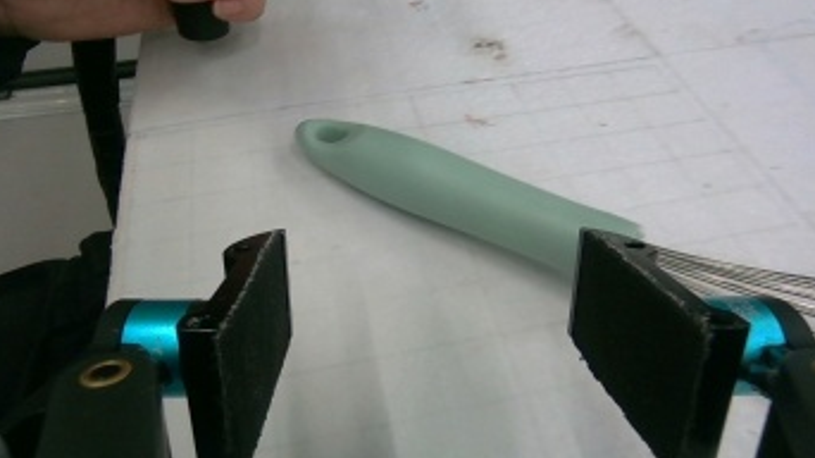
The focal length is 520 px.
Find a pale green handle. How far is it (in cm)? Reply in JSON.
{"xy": [437, 184], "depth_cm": 17.5}
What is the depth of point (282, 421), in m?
0.146
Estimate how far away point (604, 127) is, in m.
0.216
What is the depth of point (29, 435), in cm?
6.4
